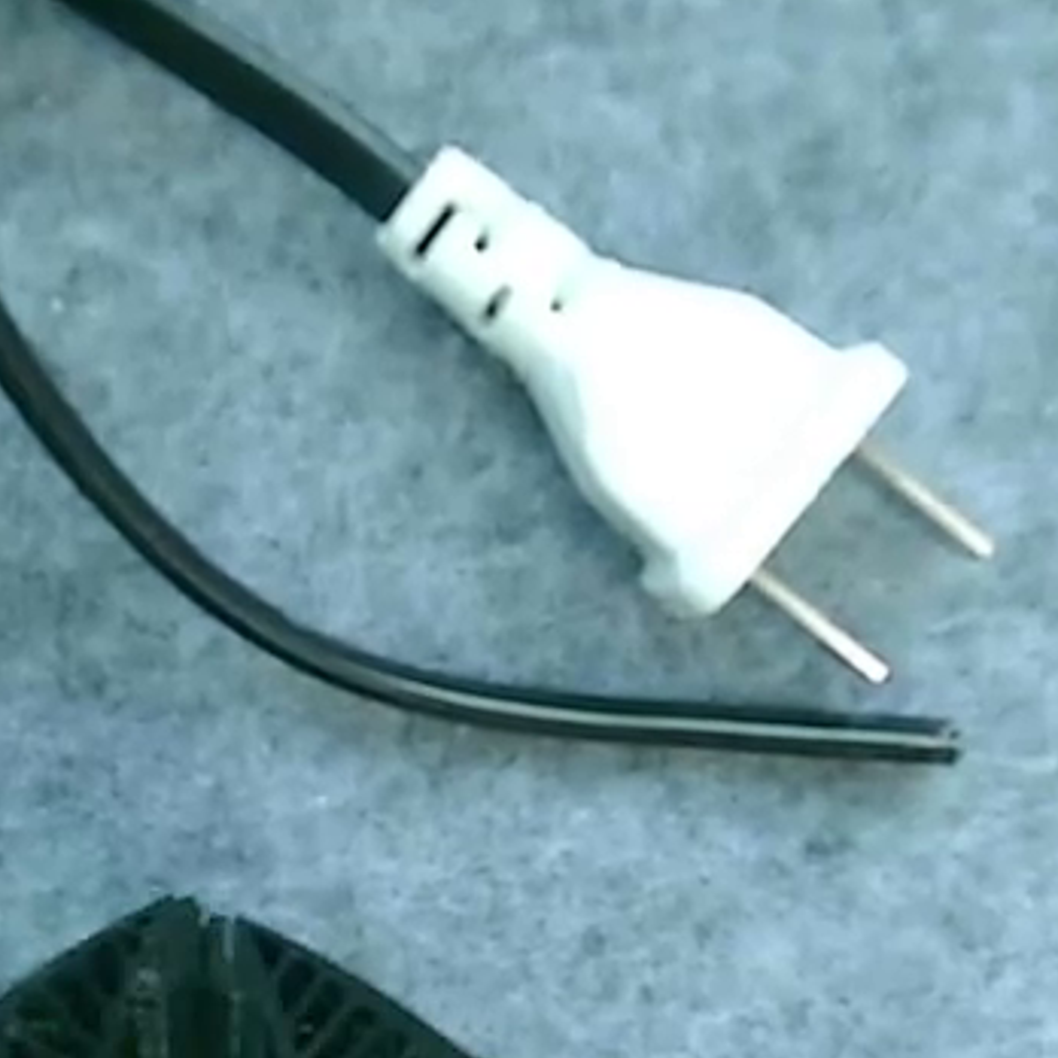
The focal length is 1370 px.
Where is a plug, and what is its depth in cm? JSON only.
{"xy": [703, 414], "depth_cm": 11.5}
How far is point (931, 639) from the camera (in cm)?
12.7
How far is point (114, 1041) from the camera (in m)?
0.105
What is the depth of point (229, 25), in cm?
12.4
